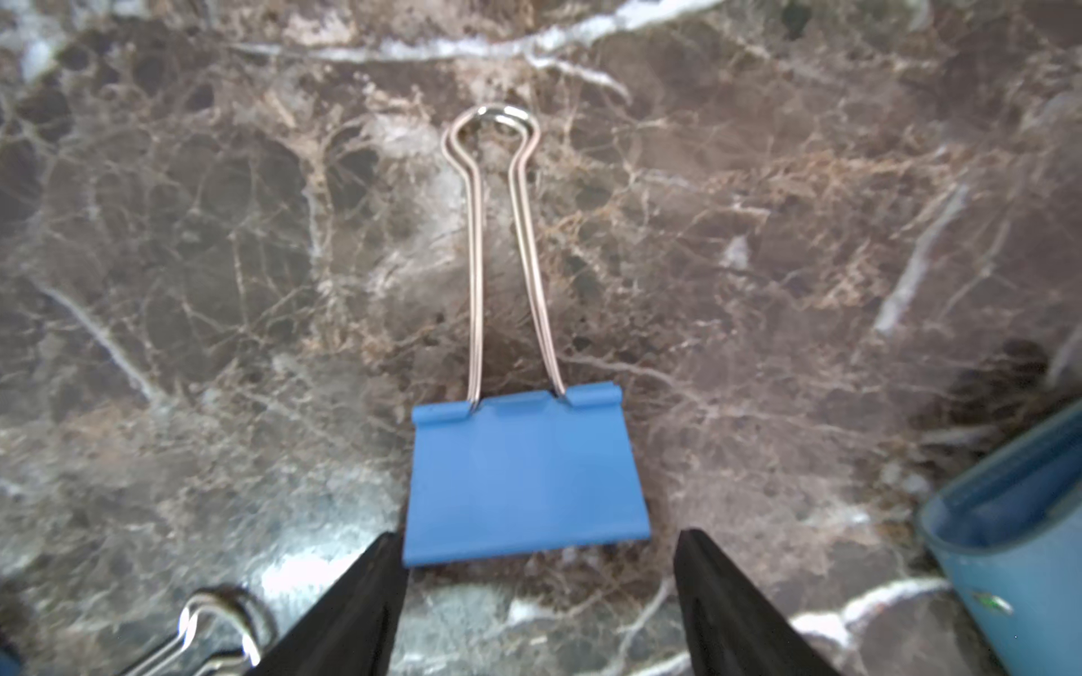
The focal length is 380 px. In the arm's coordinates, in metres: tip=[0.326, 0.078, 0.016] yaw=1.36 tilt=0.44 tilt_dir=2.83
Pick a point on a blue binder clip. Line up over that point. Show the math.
Blue binder clip: pixel (524, 480)
Where the gripper would land: (537, 541)
Error right in the image: about -0.004 m
Error up in the image: about 0.022 m
Image right, in the arm's axes = (cos(yaw), sin(yaw)) = (cos(1.36), sin(1.36)) = (0.209, 0.978)
Image up, in the arm's axes = (-sin(yaw), cos(yaw)) = (-0.978, 0.209)
Move = error right * image right + error up * image up = -0.004 * (0.209, 0.978) + 0.022 * (-0.978, 0.209) = (-0.022, 0.001) m
New position = tip + move = (0.326, 0.078) + (-0.022, 0.001) = (0.304, 0.079) m
Length of the move = sqrt((-0.022)^2 + 0.001^2) = 0.022 m
Lined up before the move (within 0.02 m)? 0.022 >= 0.02, so no
